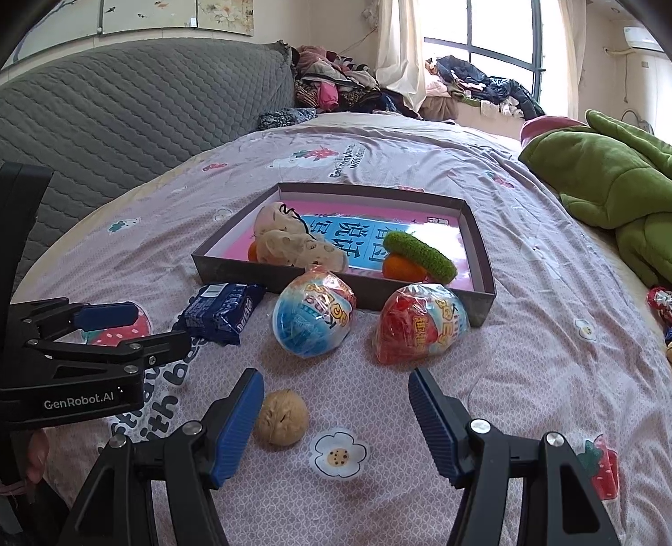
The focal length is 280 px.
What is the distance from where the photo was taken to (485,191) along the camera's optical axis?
1.555 feet

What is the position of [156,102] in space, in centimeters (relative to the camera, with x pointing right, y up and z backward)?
(-61.1, 61.0, -65.8)

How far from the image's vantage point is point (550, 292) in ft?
0.78

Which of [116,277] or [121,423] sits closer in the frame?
[121,423]

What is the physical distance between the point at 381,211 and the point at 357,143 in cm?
43.2

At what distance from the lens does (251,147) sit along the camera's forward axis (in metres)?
0.76

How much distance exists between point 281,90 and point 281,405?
5.832ft

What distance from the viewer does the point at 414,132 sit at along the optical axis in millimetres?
1023

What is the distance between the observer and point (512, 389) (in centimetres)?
16.0

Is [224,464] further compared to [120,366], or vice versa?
[120,366]

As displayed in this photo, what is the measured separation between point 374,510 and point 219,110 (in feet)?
4.34

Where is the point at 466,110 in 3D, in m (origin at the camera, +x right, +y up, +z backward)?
(1.267, 1.650, -2.152)

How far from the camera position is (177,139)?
31.18 inches

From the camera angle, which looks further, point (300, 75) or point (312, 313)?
point (300, 75)

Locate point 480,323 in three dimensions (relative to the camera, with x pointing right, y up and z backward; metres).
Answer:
(0.128, -0.042, -0.217)

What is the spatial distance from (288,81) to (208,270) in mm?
1759

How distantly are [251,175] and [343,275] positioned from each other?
1.405ft

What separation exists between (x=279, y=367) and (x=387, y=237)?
5.88 inches

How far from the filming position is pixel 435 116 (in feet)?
7.19

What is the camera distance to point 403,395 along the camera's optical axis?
167 millimetres

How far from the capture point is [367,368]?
7.27 inches

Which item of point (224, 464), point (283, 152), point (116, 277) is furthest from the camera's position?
point (283, 152)

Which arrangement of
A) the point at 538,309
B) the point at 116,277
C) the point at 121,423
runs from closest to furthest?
the point at 121,423
the point at 538,309
the point at 116,277
